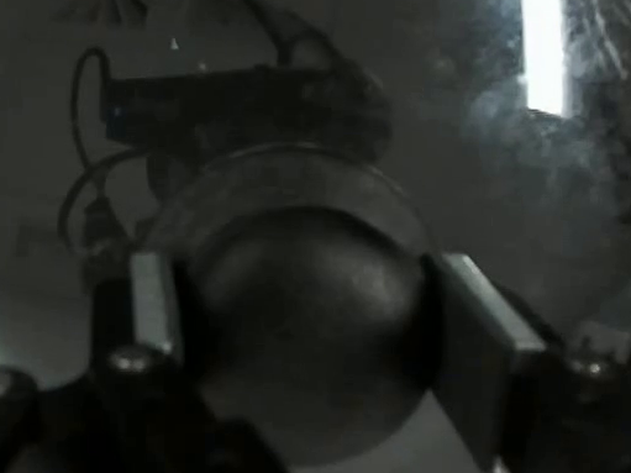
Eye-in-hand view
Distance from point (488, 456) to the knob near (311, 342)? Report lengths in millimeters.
Estimated: 31 mm.

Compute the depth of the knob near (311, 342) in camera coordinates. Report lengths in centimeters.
It's about 15.3 cm away.

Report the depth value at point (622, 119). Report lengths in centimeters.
About 20.9 cm.

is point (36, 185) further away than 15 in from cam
no

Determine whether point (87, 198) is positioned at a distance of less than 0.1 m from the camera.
no

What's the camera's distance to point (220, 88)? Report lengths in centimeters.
Estimated at 19.3 cm.

